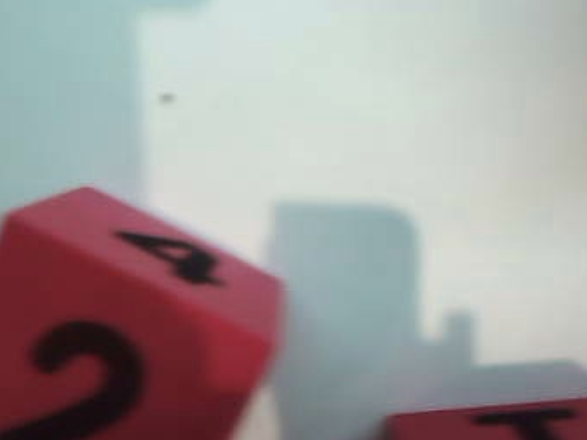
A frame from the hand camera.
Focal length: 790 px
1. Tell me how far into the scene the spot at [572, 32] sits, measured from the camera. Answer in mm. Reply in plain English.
Seen from the camera, the spot at [572, 32] lies at a depth of 173 mm.
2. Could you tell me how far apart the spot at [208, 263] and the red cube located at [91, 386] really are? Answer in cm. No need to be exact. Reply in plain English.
In the real scene, the spot at [208, 263] and the red cube located at [91, 386] are separated by 4 cm, point to point.
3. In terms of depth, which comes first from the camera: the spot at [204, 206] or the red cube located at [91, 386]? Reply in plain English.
In the depth comparison of the spot at [204, 206] and the red cube located at [91, 386], the closer one is the red cube located at [91, 386].
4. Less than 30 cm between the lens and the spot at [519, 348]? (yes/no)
yes
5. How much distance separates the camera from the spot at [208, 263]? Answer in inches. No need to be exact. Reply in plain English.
The spot at [208, 263] is at a depth of 6 in.
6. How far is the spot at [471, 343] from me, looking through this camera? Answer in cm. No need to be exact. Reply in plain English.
In camera coordinates, the spot at [471, 343] has a depth of 18 cm.
